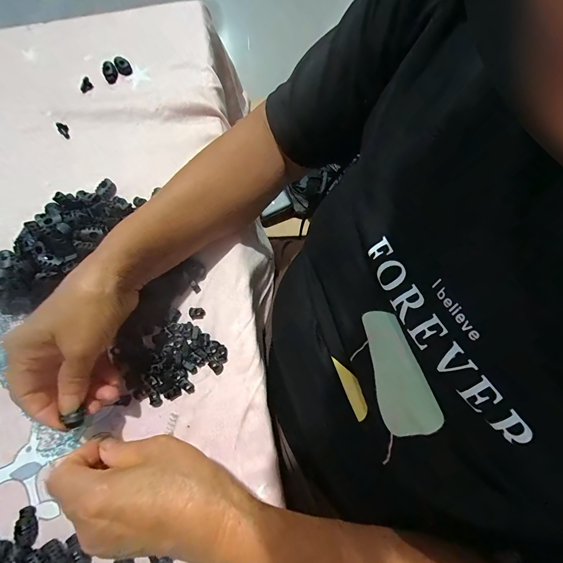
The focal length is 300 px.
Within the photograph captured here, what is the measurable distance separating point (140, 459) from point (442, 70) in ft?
1.068

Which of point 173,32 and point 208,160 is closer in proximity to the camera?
point 208,160

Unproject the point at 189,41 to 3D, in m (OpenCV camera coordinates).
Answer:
(-0.180, -0.470, 0.591)

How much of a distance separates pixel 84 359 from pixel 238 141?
0.242 meters

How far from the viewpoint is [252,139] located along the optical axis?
1.014 feet

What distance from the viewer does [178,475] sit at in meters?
0.203

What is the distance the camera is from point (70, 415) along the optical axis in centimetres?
24.6

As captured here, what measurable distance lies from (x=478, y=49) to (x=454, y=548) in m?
0.317

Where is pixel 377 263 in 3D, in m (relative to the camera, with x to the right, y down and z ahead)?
(0.063, -0.012, 0.200)

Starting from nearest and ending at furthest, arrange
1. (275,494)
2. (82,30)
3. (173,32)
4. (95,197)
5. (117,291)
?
(117,291) < (275,494) < (95,197) < (82,30) < (173,32)

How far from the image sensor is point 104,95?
1.264ft

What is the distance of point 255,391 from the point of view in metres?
0.305

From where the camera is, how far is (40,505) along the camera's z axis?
282 millimetres

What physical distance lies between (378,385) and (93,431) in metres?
0.277

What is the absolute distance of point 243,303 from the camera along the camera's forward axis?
326 millimetres

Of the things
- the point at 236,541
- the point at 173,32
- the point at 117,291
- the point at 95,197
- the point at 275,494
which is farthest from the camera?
the point at 173,32

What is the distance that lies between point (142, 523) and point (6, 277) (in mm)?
282

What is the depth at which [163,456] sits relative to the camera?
21.5cm

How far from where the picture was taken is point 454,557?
20.8cm

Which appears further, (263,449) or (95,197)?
(95,197)

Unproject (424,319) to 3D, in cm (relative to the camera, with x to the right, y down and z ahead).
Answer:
(8.3, 2.2, 17.6)

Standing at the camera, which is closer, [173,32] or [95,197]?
[95,197]

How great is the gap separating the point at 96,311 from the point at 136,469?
0.117 m
